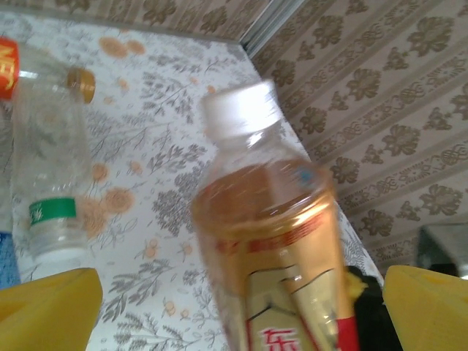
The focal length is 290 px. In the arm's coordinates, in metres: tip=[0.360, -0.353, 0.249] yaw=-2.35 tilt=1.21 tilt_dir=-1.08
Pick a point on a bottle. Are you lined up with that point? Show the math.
Bottle: at (264, 211)
Where the gripper would land, going straight down: (78, 348)
Gap right in the image ~ 0.004 m
Gap up in the image ~ 0.023 m
Image right, in the arm's axes = (cos(yaw), sin(yaw)) = (cos(-2.35), sin(-2.35)) = (-0.703, -0.711)
Image up, in the arm's axes = (-sin(yaw), cos(yaw)) = (0.711, -0.703)
Move = gap right * image right + gap up * image up = 0.004 * (-0.703, -0.711) + 0.023 * (0.711, -0.703) = (0.014, -0.019) m
New position = tip + move = (0.360, -0.353) + (0.014, -0.019) = (0.374, -0.372) m
Length of the move = sqrt(0.014**2 + (-0.019)**2) = 0.024 m
Lined up (within 0.02 m)? 0.024 >= 0.02, so no
